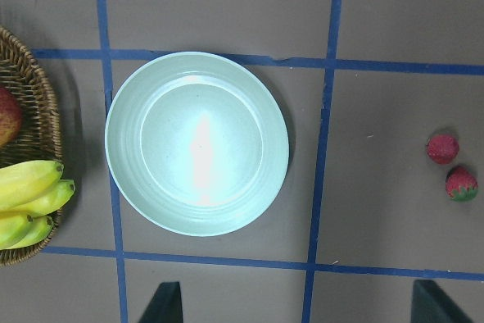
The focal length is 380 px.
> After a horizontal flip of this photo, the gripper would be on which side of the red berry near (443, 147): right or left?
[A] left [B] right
B
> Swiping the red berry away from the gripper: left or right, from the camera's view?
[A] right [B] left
A
